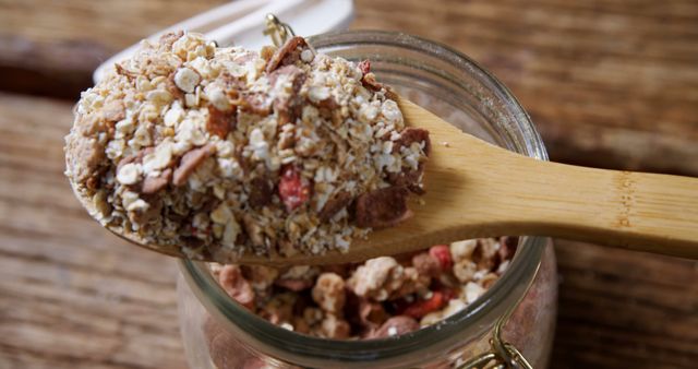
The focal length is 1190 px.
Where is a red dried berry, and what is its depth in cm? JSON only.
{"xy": [429, 304], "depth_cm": 32.7}
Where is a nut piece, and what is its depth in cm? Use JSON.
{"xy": [191, 163], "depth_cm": 25.4}
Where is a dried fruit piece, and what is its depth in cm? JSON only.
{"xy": [382, 207], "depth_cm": 26.8}
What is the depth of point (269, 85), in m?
0.263
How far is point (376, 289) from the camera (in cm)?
32.2
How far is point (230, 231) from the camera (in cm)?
26.2
